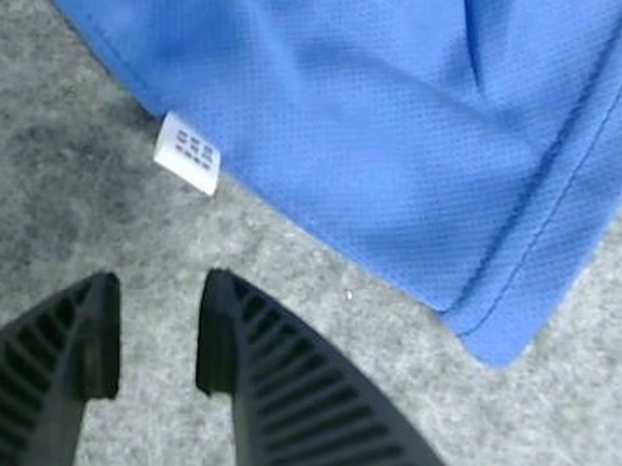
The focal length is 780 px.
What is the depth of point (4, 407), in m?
0.097
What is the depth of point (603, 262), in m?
0.183
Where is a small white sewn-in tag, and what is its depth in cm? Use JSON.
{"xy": [189, 153], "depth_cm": 17.1}
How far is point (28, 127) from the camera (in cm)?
17.4
